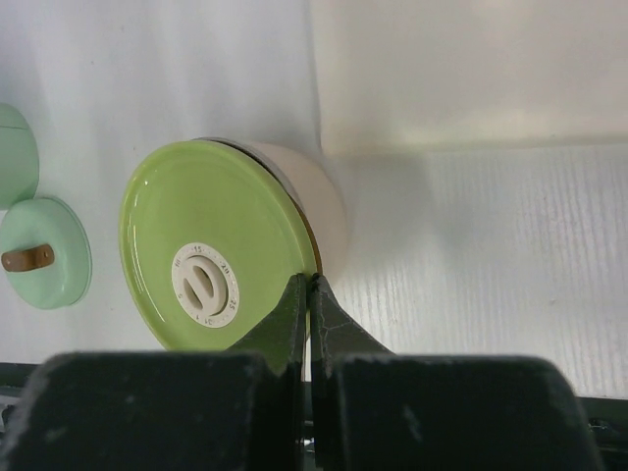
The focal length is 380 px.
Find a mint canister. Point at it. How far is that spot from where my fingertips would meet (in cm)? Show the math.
Where the fingertips would meet: at (309, 280), depth ≈ 14.9 cm
Mint canister: at (12, 157), depth ≈ 34.2 cm
Forward = object depth - fingertip depth = 34.2 - 14.9 = 19.3 cm
Right of the fingertips ≈ -27.0 cm
Down from the fingertips ≈ -8.8 cm
Straight-line distance = sqrt(forward^2 + right^2 + down^2) = sqrt(19.3^2 + (-27.0)^2 + (-8.8)^2) = 34.3 cm
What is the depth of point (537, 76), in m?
0.171
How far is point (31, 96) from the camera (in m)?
0.351
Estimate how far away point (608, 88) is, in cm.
16.0
